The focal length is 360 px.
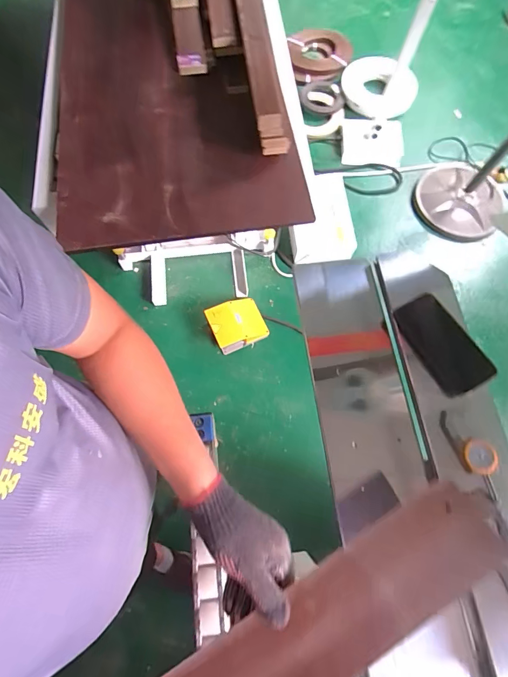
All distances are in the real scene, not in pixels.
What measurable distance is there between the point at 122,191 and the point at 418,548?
84.8 cm

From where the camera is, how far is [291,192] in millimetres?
849

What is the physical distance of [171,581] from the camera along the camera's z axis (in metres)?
1.333

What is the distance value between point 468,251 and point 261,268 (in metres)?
1.007

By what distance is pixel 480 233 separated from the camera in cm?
171.6

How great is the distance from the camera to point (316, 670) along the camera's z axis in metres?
0.362

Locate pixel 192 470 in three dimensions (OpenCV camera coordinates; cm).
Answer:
(-6.9, 14.3, 39.9)

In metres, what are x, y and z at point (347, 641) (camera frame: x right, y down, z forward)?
(0.088, 0.291, 0.368)

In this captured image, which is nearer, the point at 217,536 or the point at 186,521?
the point at 217,536

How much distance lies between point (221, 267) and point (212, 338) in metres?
0.345

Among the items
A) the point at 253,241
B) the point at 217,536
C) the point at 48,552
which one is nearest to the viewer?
the point at 48,552

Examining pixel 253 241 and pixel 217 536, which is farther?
pixel 253 241

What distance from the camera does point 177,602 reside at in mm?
1294

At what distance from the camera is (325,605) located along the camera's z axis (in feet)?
1.267

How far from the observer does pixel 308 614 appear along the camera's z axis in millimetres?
386

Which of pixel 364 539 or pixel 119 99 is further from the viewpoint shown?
pixel 119 99

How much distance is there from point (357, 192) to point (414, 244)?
0.390 metres

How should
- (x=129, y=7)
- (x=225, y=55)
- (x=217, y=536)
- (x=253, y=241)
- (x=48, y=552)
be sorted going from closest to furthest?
(x=48, y=552) < (x=217, y=536) < (x=225, y=55) < (x=129, y=7) < (x=253, y=241)

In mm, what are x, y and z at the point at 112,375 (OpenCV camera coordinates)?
(-168, 44, 422)

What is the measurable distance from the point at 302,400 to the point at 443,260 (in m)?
1.058

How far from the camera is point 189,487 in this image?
39.4 centimetres

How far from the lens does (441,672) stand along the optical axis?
0.496m
